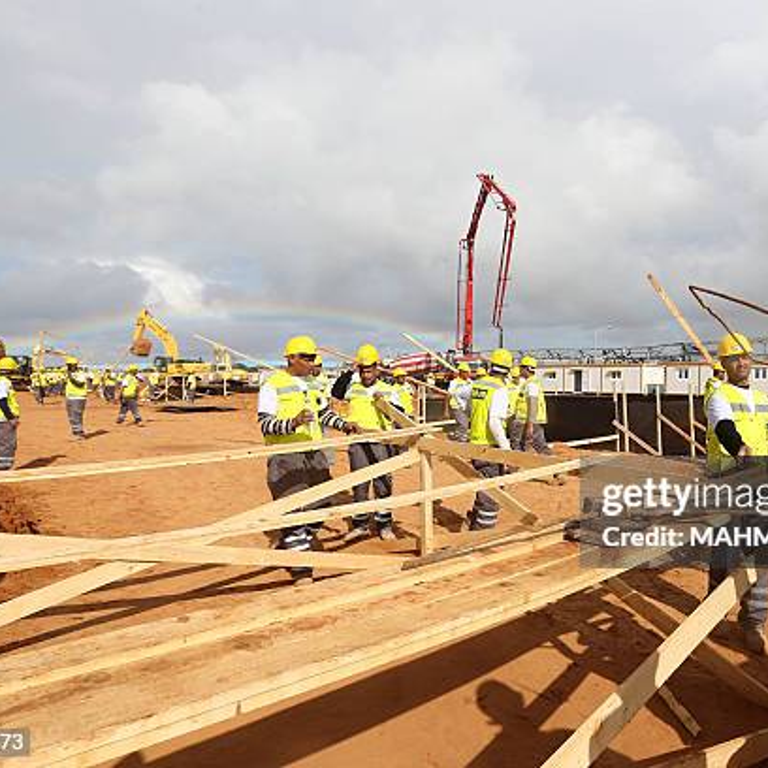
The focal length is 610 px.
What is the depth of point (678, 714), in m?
3.587
